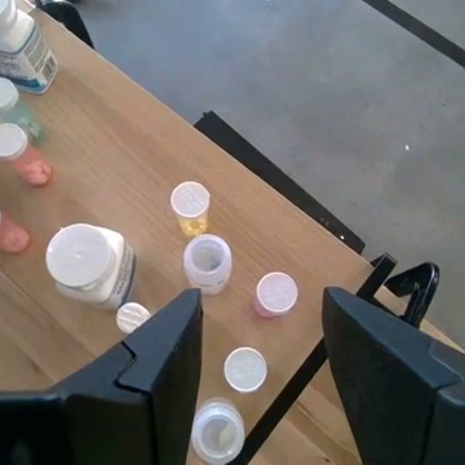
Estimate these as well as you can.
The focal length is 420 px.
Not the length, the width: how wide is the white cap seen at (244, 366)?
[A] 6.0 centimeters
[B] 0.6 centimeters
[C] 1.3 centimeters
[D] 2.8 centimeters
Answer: D
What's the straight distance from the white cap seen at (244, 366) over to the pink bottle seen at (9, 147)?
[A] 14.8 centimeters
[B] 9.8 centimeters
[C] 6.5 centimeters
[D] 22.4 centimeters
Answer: D
